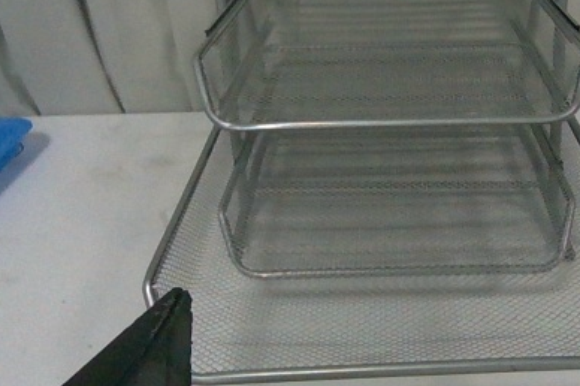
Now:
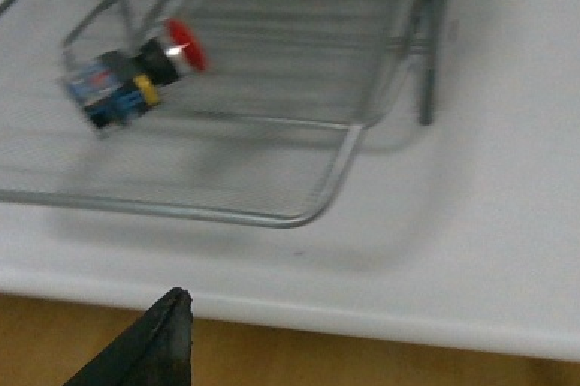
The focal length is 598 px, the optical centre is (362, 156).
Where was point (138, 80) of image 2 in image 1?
moved
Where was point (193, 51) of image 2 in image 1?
moved
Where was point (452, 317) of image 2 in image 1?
out of view
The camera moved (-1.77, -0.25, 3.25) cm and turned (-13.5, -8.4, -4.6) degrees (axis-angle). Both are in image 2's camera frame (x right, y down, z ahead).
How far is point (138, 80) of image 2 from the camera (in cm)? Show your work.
Same point in image 1: it moved, so can't triangulate
Depth by eye ≈ 36.1 cm
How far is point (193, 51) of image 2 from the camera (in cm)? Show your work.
Same point in image 1: it moved, so can't triangulate
Depth by eye ≈ 38.4 cm
